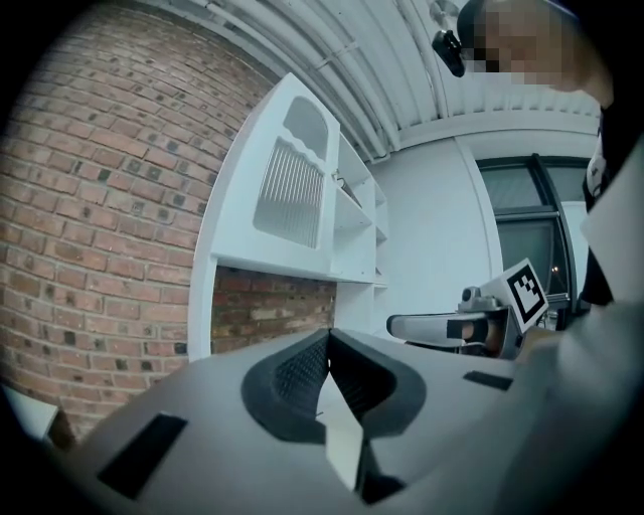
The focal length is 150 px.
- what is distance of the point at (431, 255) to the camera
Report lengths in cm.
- ~106.9 centimetres
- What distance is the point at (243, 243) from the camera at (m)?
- ~0.240 metres
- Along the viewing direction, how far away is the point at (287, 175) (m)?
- ~0.328 metres
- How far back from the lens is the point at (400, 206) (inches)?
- ~51.1 inches
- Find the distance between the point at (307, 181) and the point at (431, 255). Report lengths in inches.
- ~45.1 inches
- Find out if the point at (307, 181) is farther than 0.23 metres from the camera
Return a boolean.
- True
